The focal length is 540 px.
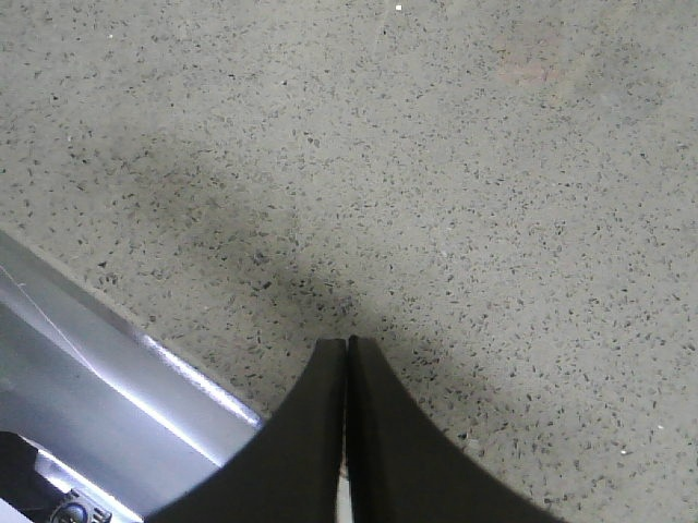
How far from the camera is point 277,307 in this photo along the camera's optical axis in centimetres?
22.1

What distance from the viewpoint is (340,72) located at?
29.1cm

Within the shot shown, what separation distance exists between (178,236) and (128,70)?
0.098 meters

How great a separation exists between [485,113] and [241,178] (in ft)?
0.457

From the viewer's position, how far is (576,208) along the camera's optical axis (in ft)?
0.896

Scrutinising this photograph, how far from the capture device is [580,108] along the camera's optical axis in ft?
1.011

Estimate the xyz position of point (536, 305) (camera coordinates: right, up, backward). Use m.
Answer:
(0.085, -0.025, -0.241)

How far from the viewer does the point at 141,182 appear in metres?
0.239

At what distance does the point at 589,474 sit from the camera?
209 mm

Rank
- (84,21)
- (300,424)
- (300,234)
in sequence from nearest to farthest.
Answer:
(300,424), (300,234), (84,21)

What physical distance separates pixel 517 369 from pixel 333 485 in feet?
0.577

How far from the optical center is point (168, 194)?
23.8cm

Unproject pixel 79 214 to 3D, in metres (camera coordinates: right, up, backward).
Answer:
(-0.112, 0.015, -0.227)

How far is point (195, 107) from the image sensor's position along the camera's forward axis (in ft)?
0.864

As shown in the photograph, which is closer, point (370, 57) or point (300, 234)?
point (300, 234)

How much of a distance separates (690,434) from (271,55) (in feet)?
0.867

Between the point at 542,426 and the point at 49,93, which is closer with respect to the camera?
the point at 542,426

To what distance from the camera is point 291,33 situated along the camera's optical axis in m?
0.298

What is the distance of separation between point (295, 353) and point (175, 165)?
0.104 metres

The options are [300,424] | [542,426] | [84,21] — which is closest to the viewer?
[300,424]

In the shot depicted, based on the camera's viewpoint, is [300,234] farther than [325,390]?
Yes

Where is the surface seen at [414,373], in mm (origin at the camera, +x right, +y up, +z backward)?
(28, -50, -217)

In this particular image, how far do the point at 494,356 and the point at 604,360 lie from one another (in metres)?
0.050
